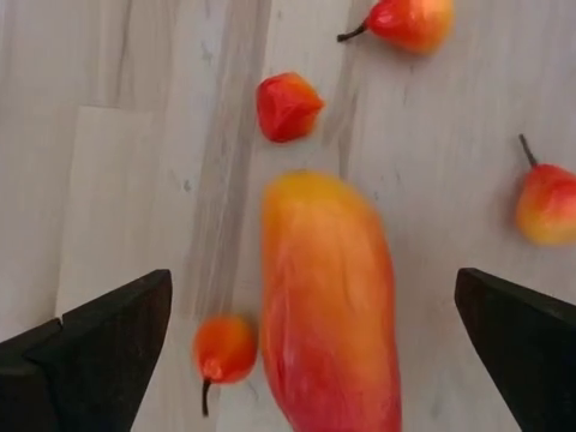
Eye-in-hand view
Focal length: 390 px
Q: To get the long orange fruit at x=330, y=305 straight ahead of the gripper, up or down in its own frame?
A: Down.
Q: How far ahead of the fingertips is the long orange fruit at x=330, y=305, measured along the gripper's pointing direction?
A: 2.5 centimetres.
